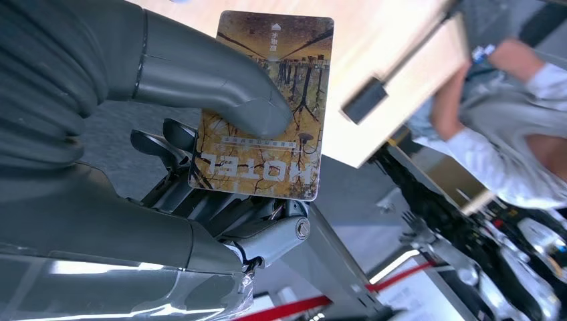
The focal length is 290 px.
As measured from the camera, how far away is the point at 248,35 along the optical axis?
0.129 m

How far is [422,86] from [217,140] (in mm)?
497

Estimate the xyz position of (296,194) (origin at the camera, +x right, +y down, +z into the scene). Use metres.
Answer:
(0.006, 0.012, 0.120)

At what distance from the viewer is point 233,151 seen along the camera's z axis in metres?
0.122

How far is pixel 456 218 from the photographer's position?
1738 millimetres

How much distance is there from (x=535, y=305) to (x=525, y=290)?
71 millimetres

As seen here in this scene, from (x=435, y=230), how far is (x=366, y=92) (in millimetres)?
1621

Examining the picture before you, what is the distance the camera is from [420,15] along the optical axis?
382 mm

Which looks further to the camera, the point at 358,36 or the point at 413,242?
the point at 413,242

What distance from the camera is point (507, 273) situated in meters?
1.522

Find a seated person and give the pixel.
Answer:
(508, 134)

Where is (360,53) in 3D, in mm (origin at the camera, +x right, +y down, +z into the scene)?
(102, -146, 377)

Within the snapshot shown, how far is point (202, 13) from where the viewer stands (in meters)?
0.245

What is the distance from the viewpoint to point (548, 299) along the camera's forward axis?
56.11 inches

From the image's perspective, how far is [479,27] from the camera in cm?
43.9

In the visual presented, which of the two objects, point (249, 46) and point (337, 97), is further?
point (337, 97)

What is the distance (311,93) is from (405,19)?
13.03 inches

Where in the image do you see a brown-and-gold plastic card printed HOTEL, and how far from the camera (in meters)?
(261, 166), 0.121 meters

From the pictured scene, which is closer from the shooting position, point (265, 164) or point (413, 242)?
point (265, 164)
